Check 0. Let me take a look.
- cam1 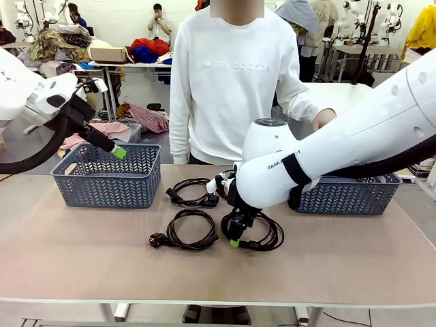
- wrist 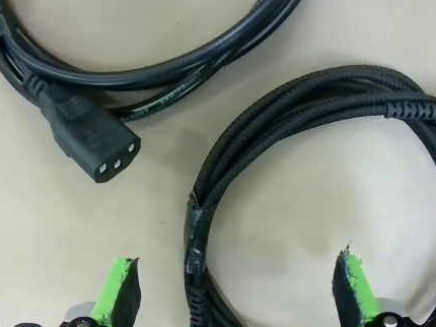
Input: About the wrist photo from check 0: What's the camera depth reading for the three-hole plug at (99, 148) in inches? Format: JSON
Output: {"value_in": 5.1}
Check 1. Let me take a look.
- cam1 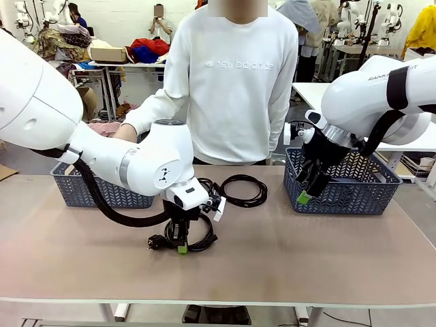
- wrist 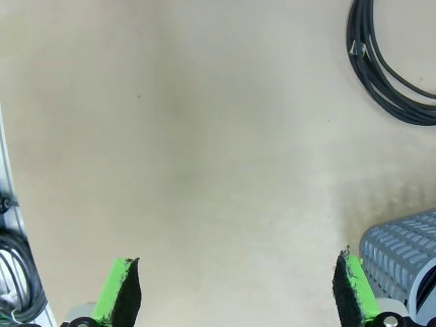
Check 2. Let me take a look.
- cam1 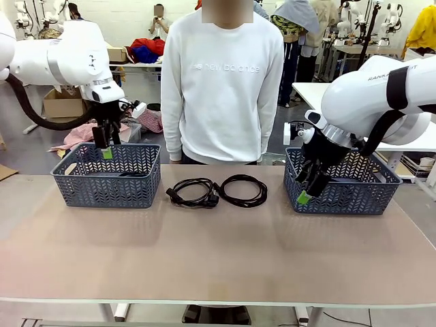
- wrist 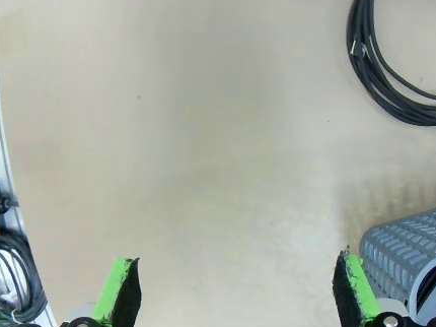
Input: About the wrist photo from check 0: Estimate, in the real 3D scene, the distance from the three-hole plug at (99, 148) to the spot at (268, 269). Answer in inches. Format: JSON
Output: {"value_in": 3.9}
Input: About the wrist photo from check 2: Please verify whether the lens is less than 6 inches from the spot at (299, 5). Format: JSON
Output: {"value": false}
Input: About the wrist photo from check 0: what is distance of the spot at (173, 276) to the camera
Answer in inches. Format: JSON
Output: {"value_in": 7.1}
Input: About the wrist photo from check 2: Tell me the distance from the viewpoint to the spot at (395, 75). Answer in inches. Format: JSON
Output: {"value_in": 11.4}
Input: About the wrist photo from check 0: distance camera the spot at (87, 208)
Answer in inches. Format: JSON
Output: {"value_in": 6.8}
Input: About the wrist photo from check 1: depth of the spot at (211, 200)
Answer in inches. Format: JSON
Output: {"value_in": 12.2}
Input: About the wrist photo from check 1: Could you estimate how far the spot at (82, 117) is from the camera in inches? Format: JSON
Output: {"value_in": 12.3}
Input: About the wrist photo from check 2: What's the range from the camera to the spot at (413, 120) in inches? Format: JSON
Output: {"value_in": 11.5}
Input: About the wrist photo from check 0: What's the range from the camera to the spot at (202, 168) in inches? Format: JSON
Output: {"value_in": 5.9}
